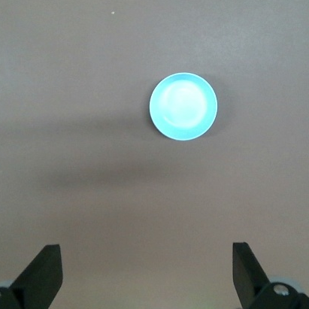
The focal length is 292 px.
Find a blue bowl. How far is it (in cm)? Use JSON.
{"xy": [183, 107], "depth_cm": 56.1}
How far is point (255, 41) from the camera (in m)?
0.533
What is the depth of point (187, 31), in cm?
53.3
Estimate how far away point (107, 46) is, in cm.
54.4
